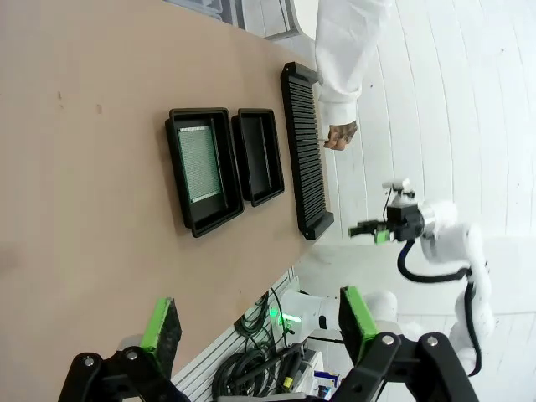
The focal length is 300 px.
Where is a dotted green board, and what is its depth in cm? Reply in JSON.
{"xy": [196, 140], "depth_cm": 47.8}
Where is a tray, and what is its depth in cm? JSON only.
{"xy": [254, 125], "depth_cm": 62.8}
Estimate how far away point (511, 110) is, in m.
1.34
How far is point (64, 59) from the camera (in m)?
0.27
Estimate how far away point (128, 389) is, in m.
0.09
